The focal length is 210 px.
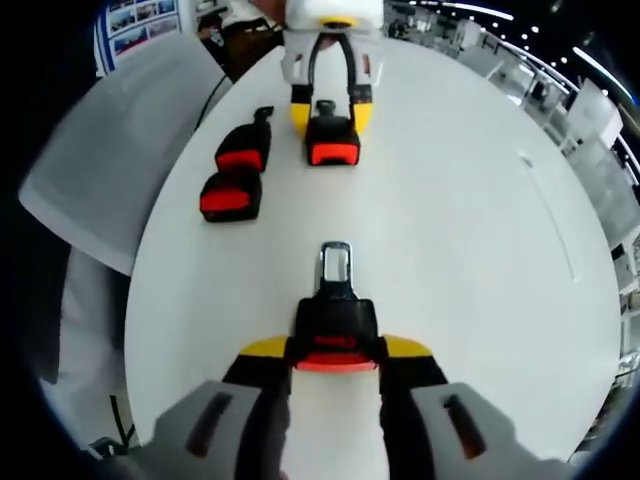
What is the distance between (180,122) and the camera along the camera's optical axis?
0.243 m

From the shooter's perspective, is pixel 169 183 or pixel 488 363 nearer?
pixel 488 363

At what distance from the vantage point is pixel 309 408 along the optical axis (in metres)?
0.111

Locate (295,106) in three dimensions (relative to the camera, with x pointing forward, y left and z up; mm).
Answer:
(181, 32, 142)

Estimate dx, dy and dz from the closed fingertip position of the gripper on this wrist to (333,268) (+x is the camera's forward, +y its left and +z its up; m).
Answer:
(0.031, -0.001, 0.045)

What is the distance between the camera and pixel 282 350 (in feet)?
0.288

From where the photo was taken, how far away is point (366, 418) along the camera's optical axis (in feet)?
0.355

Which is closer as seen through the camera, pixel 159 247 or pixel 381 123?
pixel 159 247

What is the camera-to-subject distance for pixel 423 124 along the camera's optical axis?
0.264m

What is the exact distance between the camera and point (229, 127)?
245 millimetres

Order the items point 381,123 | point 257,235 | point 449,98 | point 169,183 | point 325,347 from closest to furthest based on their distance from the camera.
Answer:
1. point 325,347
2. point 257,235
3. point 169,183
4. point 381,123
5. point 449,98

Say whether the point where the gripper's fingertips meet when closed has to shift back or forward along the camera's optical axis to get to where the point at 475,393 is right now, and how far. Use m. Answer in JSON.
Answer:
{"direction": "back", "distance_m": 0.079}

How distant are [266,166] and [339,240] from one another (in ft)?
0.372

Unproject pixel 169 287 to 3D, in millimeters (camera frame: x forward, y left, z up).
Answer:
(143, 136, -36)

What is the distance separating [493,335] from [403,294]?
0.333ft

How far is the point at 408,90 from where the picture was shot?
0.335 metres

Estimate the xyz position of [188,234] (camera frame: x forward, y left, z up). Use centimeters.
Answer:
(16.7, 12.9, 1.0)

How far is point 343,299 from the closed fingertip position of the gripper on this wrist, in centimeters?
2.9

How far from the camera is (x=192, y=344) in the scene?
125mm

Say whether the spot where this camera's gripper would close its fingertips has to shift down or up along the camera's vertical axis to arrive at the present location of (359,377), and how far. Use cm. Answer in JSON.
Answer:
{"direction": "down", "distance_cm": 2.8}

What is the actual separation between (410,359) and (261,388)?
0.205ft

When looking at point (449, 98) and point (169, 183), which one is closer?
point (169, 183)

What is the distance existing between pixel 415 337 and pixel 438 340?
0.81 inches

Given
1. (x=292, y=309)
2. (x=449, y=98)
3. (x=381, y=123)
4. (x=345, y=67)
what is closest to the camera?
(x=292, y=309)

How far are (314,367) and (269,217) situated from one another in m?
0.124

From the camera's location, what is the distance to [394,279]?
155 millimetres

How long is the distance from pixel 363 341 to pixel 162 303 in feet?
0.538
